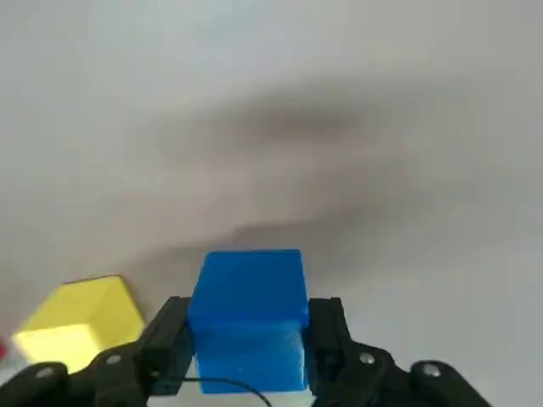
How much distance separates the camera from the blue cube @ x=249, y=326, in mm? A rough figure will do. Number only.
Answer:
119
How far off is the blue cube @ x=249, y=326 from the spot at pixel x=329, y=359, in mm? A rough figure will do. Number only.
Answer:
31
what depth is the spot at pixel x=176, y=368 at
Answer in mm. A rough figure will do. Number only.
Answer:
106
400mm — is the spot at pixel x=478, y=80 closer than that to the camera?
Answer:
yes
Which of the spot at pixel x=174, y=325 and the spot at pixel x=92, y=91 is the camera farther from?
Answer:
spot at pixel x=92, y=91
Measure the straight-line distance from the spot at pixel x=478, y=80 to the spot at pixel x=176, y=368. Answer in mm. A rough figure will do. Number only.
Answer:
203
